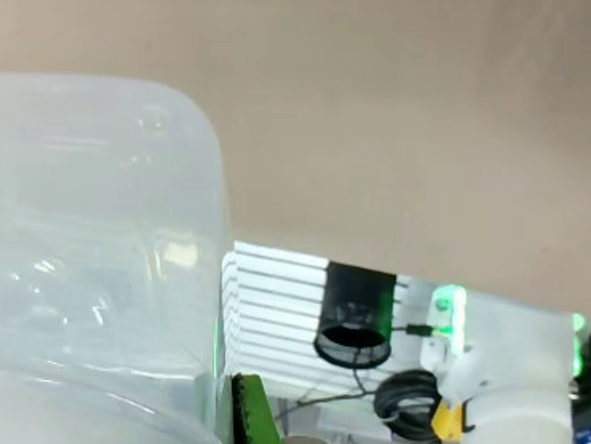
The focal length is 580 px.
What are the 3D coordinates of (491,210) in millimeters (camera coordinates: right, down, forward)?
(126, -9, 361)

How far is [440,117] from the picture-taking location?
0.321 metres

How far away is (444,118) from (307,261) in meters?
0.345

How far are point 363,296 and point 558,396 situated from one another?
21.8 cm

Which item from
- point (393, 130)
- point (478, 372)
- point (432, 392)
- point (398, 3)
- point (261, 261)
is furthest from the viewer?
point (432, 392)

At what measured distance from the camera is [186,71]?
32.4cm

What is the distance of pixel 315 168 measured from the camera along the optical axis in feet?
1.186

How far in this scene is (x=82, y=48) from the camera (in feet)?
1.044

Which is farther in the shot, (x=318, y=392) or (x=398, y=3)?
(x=318, y=392)

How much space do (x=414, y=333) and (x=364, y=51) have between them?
0.396m

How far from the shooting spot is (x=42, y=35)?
0.314 m

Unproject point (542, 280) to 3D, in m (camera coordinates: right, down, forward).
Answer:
(0.181, 0.039, 0.398)

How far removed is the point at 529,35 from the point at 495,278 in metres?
0.190

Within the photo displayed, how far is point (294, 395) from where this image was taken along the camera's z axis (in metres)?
0.860

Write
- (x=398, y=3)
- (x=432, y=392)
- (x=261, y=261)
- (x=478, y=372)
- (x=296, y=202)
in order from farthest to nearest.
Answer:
(x=432, y=392) → (x=261, y=261) → (x=478, y=372) → (x=296, y=202) → (x=398, y=3)

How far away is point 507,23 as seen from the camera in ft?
0.898

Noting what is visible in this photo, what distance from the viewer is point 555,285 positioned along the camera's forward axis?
39.9cm

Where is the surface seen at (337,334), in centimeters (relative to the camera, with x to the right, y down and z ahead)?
(4.5, 11.5, 59.1)

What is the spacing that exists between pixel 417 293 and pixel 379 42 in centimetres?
37.2

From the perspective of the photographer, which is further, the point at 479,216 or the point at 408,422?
the point at 408,422

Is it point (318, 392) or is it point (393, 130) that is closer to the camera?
point (393, 130)

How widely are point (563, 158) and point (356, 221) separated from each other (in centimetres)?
14.2

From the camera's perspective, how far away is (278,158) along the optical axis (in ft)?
1.182
